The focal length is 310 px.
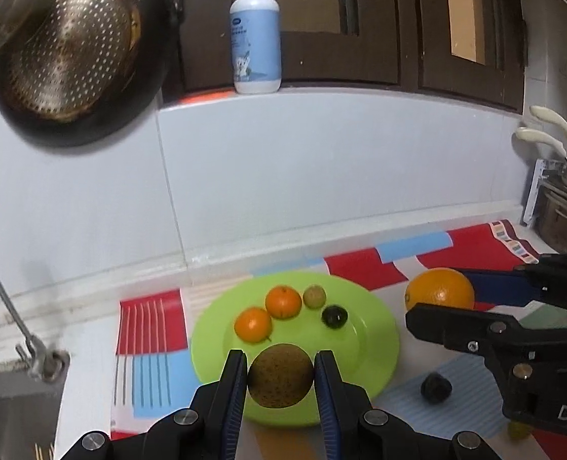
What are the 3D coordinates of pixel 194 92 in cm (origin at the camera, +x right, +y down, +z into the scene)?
(-11.4, -18.4, 37.2)

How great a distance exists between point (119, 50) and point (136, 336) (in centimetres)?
31.2

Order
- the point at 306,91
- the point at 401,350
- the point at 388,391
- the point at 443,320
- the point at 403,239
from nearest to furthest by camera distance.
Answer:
1. the point at 443,320
2. the point at 388,391
3. the point at 401,350
4. the point at 306,91
5. the point at 403,239

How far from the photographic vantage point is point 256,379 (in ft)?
0.35

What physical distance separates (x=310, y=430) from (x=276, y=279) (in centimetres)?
20.3

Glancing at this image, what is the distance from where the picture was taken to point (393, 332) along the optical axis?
0.29m

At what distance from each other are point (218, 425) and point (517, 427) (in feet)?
0.88

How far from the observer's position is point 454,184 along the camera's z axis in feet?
1.59

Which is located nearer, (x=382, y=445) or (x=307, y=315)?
(x=382, y=445)

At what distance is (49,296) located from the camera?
338 millimetres

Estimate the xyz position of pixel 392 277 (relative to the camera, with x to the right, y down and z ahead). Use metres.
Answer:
(0.152, 0.063, 0.412)

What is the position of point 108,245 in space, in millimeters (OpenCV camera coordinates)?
(-222, 13, 352)

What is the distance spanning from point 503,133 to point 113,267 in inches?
27.39

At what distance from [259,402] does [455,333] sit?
3.30 inches

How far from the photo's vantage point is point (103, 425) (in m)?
0.22

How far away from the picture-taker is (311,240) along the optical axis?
43.2 centimetres

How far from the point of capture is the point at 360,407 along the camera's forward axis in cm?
8.0

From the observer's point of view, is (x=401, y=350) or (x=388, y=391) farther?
(x=401, y=350)

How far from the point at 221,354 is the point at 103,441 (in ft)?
0.79

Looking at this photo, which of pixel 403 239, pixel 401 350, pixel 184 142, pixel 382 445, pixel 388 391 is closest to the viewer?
pixel 382 445

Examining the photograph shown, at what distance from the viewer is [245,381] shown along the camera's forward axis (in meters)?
0.11

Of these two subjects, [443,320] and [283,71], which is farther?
[283,71]

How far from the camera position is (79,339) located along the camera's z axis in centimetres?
32.8
